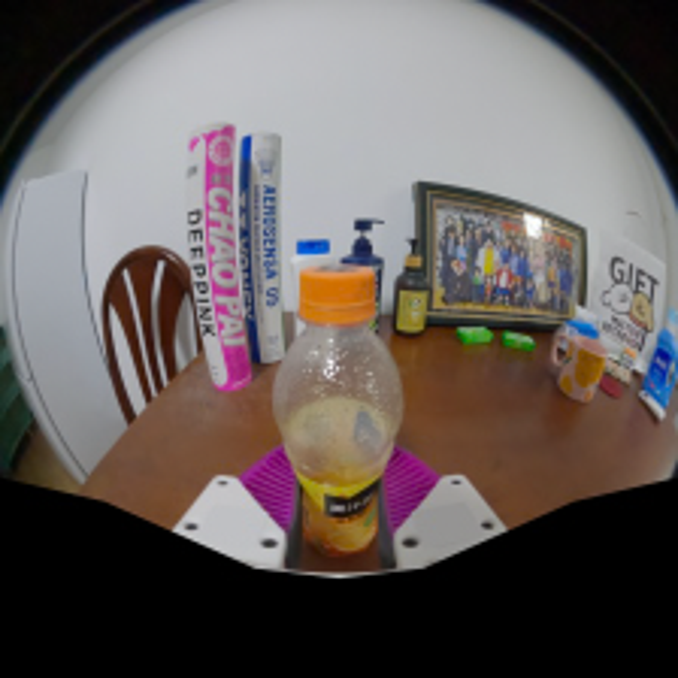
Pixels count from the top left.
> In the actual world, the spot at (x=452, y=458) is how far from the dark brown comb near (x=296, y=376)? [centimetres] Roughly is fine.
Can't see any dark brown comb
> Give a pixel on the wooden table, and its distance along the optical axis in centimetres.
(x=500, y=410), 33 cm
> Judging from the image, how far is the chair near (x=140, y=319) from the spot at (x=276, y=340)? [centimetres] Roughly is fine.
45 cm
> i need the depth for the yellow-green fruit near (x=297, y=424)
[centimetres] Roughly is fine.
Can't see any yellow-green fruit
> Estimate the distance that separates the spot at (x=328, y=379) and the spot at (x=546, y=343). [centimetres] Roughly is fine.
70 cm
